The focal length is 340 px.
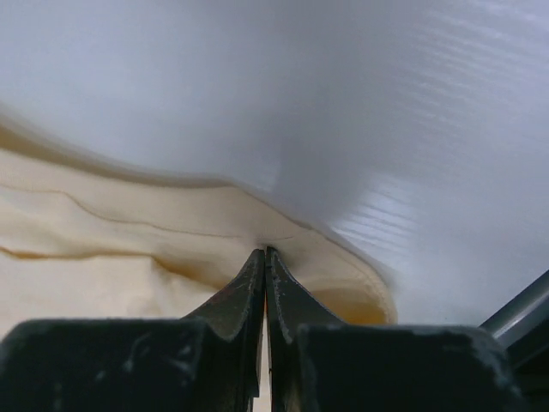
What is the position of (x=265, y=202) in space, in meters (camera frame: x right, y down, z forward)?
(-0.004, -0.002, 0.139)

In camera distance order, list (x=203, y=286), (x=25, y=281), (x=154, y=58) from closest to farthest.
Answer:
(x=154, y=58) < (x=203, y=286) < (x=25, y=281)

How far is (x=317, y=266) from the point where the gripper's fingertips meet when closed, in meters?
0.024

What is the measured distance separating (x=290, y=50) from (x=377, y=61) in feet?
0.085

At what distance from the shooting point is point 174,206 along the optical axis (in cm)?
14.9

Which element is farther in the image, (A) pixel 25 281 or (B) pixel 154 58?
(A) pixel 25 281

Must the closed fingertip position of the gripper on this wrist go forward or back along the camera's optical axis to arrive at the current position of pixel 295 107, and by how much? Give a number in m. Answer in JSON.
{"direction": "back", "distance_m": 0.038}

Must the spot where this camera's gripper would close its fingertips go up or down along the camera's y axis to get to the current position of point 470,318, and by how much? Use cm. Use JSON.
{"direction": "down", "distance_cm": 2.9}

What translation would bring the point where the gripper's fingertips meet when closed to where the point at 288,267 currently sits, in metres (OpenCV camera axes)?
(0.010, 0.007, 0.006)

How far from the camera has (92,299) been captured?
0.193 m

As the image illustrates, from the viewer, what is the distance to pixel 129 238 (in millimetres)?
162

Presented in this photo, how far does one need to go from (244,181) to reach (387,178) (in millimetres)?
54

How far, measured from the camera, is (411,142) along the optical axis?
0.108 m

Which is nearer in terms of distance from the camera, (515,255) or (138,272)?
(515,255)

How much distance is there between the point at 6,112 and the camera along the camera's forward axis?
0.146 m

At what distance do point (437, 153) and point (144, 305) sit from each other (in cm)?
16.0

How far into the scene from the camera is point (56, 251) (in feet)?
0.582

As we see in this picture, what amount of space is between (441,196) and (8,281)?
0.238 metres

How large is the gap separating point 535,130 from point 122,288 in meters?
0.192

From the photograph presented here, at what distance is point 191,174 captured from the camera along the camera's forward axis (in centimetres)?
14.0

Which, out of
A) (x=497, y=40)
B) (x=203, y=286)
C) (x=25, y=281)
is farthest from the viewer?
(x=25, y=281)

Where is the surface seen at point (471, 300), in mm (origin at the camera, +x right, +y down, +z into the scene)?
(84, 39, 142)

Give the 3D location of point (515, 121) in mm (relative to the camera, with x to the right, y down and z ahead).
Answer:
(70, -25, 97)

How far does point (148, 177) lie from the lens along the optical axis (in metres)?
0.147

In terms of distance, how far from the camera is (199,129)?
4.96 inches

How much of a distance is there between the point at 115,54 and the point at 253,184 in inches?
2.65
